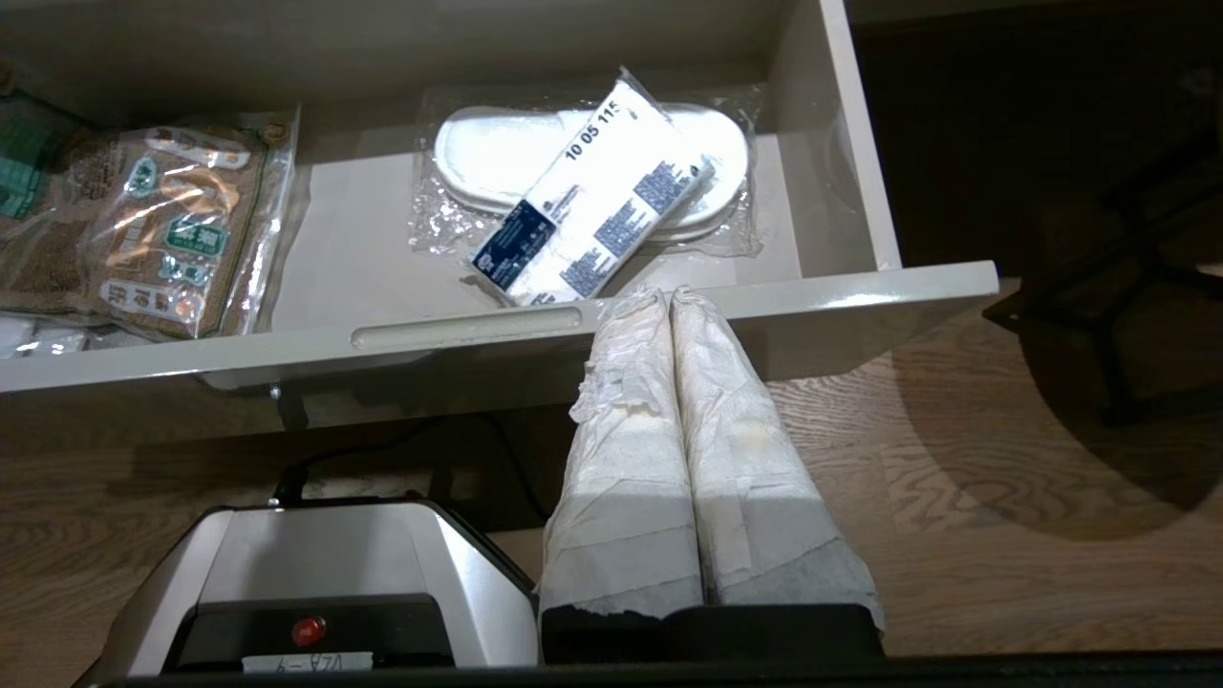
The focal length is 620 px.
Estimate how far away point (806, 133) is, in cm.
45.1
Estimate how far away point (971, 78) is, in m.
0.932
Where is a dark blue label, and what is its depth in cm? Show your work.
Position in the image: (524, 232)
Edge pixels: (487, 277), (540, 212)
Span in the image = √((540 - 487)² + (277 - 212)²) = 84 px
True span ≈ 6.5 cm
Distance = focal length · true span / span in the image = 620 · 6.5 / 84 = 48.0 cm
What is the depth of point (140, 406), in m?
0.348
